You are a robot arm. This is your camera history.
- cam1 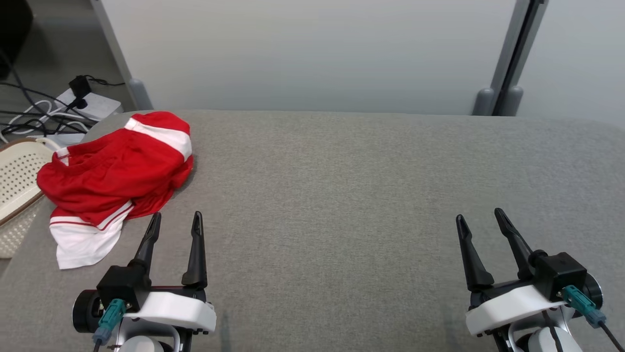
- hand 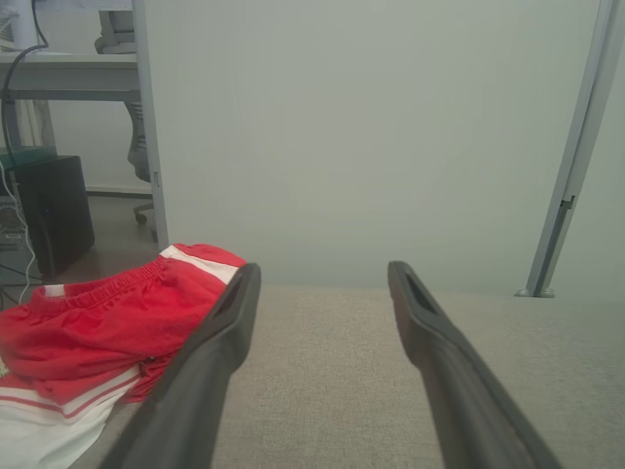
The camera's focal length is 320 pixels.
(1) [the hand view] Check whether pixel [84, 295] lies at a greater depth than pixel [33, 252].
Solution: no
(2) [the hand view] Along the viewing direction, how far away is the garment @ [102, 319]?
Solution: 303 mm
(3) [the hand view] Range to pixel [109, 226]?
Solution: 2120 mm
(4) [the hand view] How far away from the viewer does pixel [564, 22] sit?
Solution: 627 mm
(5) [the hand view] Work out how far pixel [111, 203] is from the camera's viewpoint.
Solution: 2596 mm
